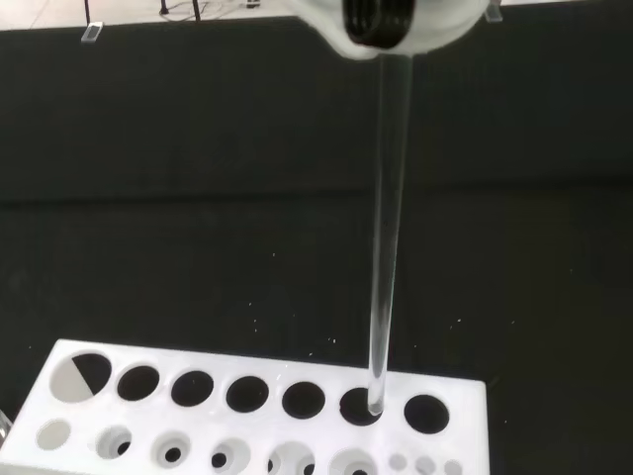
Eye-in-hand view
Question: In terms of depth, which comes first from the camera: the point at <50, 384> or the point at <54, 43>?
Answer: the point at <50, 384>

Question: In terms of depth, which comes first from the camera: the point at <142, 396> or the point at <87, 111>?
Answer: the point at <142, 396>

Question: In terms of depth, which comes first from the camera: the point at <492, 359> or the point at <18, 65>?
Answer: the point at <492, 359>

Question: Compute the norm of the vector from the point at <50, 384> to the point at <87, 111>.
Answer: 39.9 cm

Question: Give me the range from the camera to the point at <541, 332>.
Answer: 42.6 cm

Question: How far is the point at <142, 396> located from the point at <54, 43>?
Answer: 58.0 cm

